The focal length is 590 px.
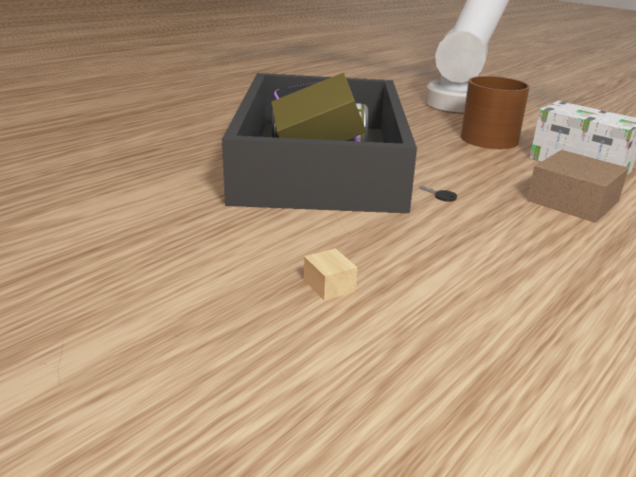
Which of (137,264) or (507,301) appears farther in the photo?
(137,264)

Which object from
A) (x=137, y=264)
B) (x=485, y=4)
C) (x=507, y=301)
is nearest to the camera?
(x=507, y=301)

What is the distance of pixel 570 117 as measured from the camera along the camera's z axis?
748mm

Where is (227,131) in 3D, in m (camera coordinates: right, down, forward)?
(-0.095, -0.113, 0.627)

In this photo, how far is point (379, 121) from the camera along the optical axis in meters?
0.88

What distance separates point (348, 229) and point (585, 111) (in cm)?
40.4

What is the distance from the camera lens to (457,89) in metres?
0.99

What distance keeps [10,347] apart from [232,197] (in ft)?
0.89

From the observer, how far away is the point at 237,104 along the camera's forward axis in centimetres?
98.7

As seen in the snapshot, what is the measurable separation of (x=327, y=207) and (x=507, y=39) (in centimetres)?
134.7

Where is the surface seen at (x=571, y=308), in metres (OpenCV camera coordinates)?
(0.214, 0.059, 0.483)

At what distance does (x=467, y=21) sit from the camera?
943 millimetres

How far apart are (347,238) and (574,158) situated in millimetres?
307

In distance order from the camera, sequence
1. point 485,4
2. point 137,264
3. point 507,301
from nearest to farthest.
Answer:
point 507,301 → point 137,264 → point 485,4

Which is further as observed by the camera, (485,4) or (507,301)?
(485,4)

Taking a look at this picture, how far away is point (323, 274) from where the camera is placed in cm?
47.6

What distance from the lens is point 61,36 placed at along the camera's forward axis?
1.44 meters

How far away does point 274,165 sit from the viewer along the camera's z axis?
2.019 ft

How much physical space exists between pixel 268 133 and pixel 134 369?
0.51 meters

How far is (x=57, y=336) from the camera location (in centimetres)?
43.8

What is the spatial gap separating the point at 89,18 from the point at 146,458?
64.14 inches

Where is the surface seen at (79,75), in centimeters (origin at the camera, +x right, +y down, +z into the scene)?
(-43.7, -30.1, 111.6)
